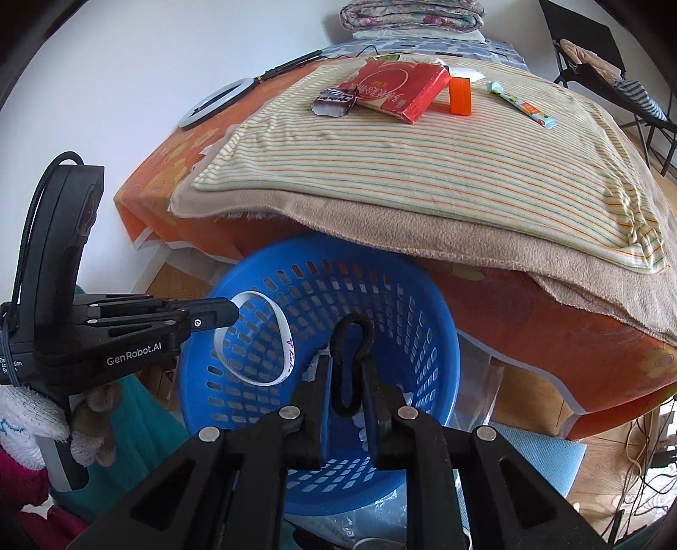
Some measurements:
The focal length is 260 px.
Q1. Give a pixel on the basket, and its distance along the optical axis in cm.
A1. x=444, y=322, 18 cm

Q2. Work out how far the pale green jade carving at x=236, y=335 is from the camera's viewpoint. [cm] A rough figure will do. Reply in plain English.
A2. I can't spot any pale green jade carving.

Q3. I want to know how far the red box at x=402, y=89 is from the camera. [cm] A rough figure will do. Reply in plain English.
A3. The depth is 19 cm.

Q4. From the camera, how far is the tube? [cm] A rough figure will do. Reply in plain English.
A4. Around 19 cm.

